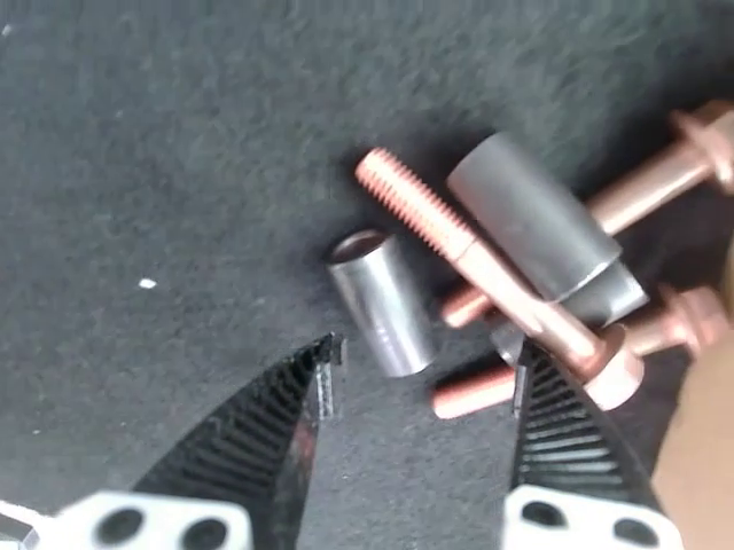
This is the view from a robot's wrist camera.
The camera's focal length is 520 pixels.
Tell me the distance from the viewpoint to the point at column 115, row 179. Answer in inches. About 5.0 inches.
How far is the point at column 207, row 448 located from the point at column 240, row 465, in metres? Approximately 0.007 metres.
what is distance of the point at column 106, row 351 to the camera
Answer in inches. Depth: 6.0 inches.
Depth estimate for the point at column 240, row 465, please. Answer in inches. Around 3.5 inches.
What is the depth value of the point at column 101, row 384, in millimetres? Around 158 millimetres.
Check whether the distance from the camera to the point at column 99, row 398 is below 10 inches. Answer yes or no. Yes.
